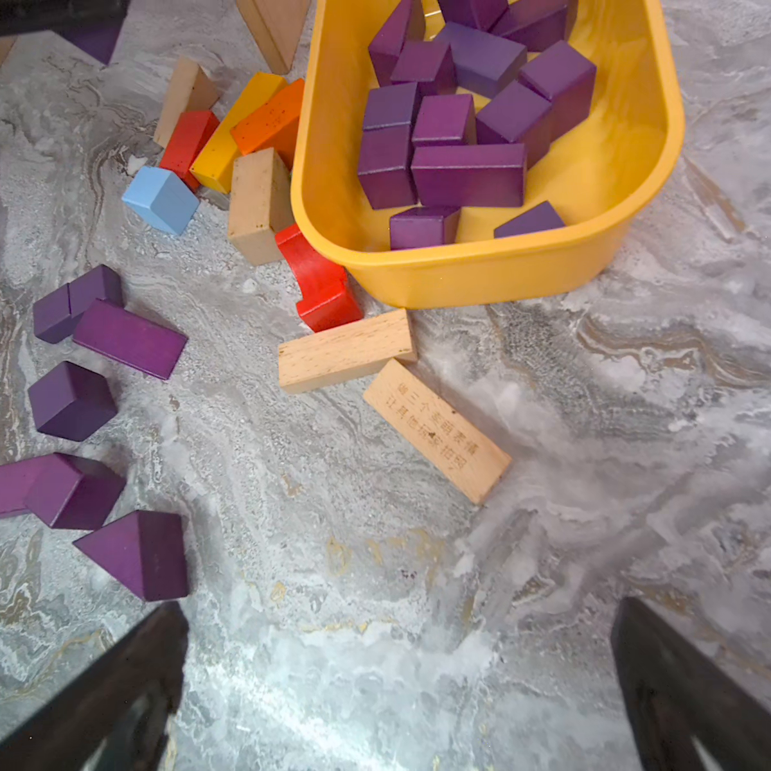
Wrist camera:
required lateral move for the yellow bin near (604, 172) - Right
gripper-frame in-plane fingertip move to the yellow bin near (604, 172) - Right by 11.1 cm, then up by 7.6 cm
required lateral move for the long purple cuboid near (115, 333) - Left
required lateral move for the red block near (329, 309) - Left
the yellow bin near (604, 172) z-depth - 23.1 cm
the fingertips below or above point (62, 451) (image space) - Below
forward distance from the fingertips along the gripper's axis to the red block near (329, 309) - 15.8 cm
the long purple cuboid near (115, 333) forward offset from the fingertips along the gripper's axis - 19.2 cm
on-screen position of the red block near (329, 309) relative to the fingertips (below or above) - Above
